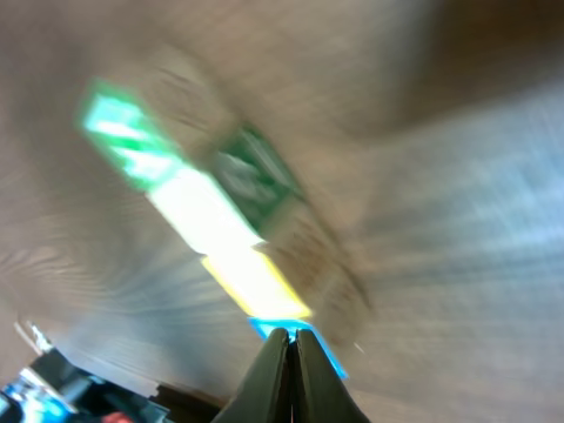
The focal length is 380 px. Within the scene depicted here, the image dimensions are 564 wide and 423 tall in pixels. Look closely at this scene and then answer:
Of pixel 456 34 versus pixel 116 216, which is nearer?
pixel 456 34

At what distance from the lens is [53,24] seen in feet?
0.507

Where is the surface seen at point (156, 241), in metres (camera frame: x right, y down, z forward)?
(-0.072, 0.017, 0.221)

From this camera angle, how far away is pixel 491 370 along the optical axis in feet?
0.458

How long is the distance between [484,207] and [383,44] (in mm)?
52

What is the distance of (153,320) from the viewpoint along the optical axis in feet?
1.009

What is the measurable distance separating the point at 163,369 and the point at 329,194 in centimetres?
32.4

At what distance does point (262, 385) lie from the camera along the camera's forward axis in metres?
0.065

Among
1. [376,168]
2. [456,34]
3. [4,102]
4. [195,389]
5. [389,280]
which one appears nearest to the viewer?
[456,34]

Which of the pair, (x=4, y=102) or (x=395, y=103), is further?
(x=4, y=102)

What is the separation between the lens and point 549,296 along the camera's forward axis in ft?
0.359

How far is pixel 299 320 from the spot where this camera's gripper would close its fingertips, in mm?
44

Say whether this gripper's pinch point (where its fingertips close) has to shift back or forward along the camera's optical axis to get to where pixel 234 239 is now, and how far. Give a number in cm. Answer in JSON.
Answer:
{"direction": "forward", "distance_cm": 3.1}

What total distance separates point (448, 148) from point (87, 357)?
61.1 cm

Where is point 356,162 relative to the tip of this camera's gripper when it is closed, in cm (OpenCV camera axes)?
(2.1, -5.0, 2.2)

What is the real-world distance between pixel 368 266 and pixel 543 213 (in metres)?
0.061

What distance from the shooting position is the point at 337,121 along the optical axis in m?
0.112

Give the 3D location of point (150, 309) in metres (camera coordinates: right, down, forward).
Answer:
(-0.101, 0.076, 0.296)

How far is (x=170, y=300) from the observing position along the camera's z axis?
0.263 m

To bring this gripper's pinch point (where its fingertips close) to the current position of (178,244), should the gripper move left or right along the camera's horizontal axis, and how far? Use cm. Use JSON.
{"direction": "left", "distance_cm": 5.9}

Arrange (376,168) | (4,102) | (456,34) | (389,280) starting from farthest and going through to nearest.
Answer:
(4,102) → (389,280) → (376,168) → (456,34)

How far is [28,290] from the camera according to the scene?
1.633ft

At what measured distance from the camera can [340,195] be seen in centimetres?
12.9

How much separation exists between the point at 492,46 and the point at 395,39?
22 mm

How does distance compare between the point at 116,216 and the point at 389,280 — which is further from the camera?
the point at 116,216

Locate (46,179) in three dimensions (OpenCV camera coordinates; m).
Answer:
(-0.155, -0.021, 0.252)

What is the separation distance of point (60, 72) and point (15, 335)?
0.716 m
